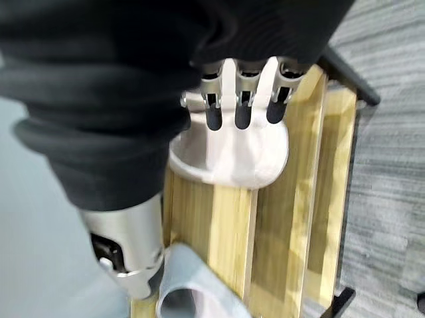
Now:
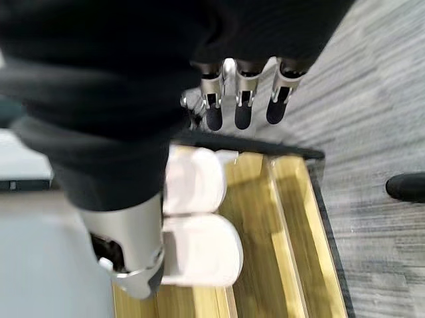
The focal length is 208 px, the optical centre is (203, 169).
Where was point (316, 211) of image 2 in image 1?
[346, 160]
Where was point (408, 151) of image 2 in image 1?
out of view
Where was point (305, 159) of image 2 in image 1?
[357, 99]
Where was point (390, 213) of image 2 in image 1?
[422, 180]
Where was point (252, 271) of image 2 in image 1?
[262, 198]
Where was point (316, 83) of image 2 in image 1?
[403, 10]
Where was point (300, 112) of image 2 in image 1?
[371, 42]
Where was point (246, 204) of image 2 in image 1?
hidden
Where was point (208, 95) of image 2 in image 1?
on the gripper
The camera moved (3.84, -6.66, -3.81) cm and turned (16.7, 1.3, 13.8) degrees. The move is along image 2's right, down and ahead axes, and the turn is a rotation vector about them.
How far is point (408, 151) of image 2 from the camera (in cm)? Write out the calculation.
In image 1: out of view, so can't triangulate
Depth ≈ 47.6 cm
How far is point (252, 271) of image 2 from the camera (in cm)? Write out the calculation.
In image 1: (262, 198)
Lens distortion: small
With the camera's turn undone = (262, 198) rotated by (-16.7, -1.3, -13.8) degrees = (274, 247)
Parallax in y = 247 − 271 = -24 px
Pixels from centre = 247 − 169 = 78 px
Depth = (focal length × move down − pixels from centre × move ahead) / parallax = (208 × (-6.66) − 78 × (-3.81)) / (-24) = (-1385.28 − (-297.18)) / (-24) = -1088.1 / (-24) = 45.3 cm
